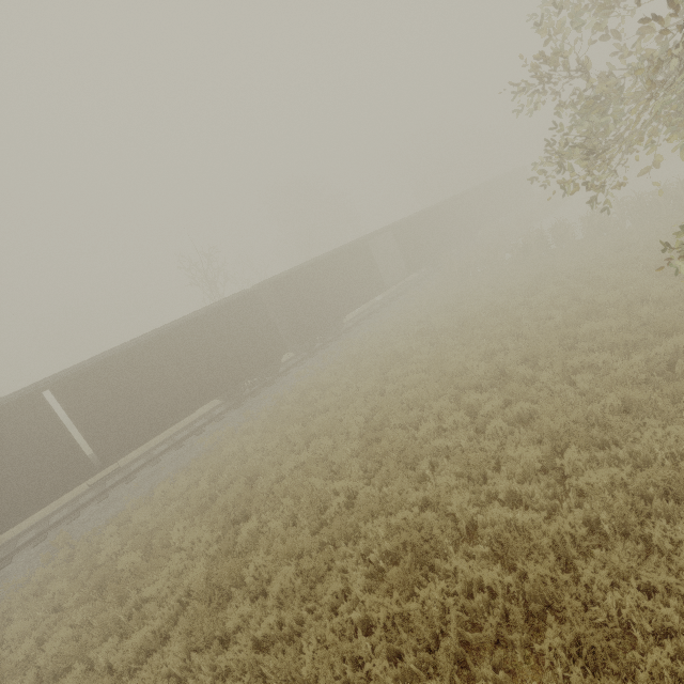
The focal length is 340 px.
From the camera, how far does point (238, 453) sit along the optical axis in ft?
41.9

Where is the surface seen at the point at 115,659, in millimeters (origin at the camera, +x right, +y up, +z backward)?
(-4180, -5880, -6324)

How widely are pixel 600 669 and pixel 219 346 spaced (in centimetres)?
1528

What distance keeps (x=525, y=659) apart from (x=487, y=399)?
240 inches

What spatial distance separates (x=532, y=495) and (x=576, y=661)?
241 centimetres

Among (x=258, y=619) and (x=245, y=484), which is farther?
(x=245, y=484)

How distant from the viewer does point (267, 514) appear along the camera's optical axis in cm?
862

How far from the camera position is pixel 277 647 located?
17.8 feet

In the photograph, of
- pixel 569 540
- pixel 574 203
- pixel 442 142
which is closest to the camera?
pixel 569 540

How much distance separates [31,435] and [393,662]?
43.6 feet

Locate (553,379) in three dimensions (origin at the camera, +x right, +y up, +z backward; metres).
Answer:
(5.35, -0.96, -8.67)

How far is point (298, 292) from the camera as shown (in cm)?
1892

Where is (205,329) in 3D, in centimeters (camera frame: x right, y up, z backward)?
(-622, 56, -1561)

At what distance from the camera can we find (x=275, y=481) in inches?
399

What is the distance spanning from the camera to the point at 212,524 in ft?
29.8

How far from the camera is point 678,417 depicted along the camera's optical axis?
600 cm

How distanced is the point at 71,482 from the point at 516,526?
14.3m

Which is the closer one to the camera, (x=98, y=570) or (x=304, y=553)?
(x=304, y=553)

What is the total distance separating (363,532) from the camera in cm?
652

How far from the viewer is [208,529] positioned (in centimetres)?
893

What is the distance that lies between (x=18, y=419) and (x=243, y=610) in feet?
35.1

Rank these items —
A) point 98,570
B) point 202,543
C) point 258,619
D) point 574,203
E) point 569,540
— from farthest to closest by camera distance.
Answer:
point 574,203
point 98,570
point 202,543
point 258,619
point 569,540

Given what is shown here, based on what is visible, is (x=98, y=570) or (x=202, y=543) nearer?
(x=202, y=543)
